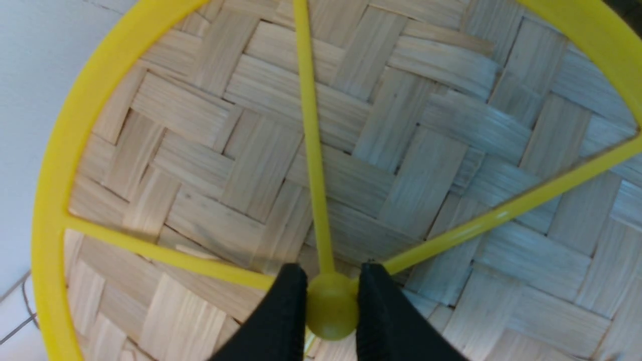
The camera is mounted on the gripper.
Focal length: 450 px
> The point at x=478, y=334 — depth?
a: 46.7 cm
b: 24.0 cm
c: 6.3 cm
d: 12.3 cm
d
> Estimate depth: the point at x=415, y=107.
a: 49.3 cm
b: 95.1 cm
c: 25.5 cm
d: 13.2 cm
d
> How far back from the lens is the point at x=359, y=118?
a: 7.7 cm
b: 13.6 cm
b
